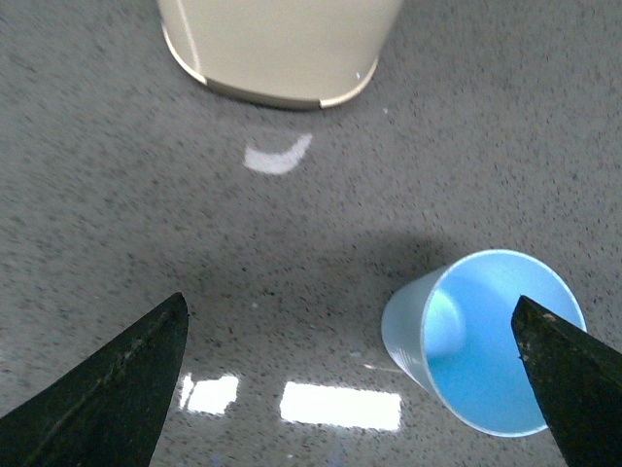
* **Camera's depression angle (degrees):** 75 degrees
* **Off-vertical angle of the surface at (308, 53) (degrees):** 2 degrees
